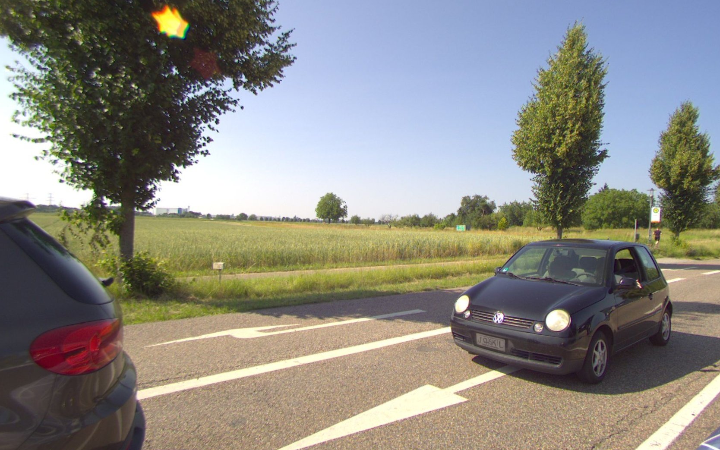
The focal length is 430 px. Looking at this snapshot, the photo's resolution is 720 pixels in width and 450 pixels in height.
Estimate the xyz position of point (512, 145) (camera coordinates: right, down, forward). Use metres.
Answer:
(7.85, -3.94, 21.92)

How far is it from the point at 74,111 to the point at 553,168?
61.2 feet

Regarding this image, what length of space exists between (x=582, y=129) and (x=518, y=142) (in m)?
3.03

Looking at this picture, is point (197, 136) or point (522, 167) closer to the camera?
point (197, 136)

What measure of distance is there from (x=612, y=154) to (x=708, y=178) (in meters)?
17.0

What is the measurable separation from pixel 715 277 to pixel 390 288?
483 inches

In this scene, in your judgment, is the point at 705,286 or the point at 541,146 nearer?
the point at 705,286

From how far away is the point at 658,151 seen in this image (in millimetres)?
33355

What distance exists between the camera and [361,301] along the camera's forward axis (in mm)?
9061

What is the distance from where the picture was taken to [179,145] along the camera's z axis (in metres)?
9.29

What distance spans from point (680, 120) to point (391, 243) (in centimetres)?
2727

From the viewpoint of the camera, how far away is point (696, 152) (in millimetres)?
31958

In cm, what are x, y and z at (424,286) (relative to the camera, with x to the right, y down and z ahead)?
(174, 159, 1135)

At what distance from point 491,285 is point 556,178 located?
17.1 metres

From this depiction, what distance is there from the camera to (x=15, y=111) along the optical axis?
27.7 ft

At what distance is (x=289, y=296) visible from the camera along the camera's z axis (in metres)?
9.40

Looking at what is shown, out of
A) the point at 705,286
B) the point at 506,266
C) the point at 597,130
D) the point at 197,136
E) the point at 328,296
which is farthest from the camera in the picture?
the point at 597,130

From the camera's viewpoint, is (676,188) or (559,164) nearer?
(559,164)

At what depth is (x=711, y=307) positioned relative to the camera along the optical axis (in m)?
8.70

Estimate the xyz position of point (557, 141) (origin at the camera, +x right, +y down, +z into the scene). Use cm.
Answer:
(908, -370, 1954)

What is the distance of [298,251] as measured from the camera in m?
17.9

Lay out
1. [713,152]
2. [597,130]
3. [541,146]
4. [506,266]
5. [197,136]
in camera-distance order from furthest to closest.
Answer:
[713,152] → [597,130] → [541,146] → [197,136] → [506,266]

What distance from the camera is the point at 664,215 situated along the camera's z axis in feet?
111
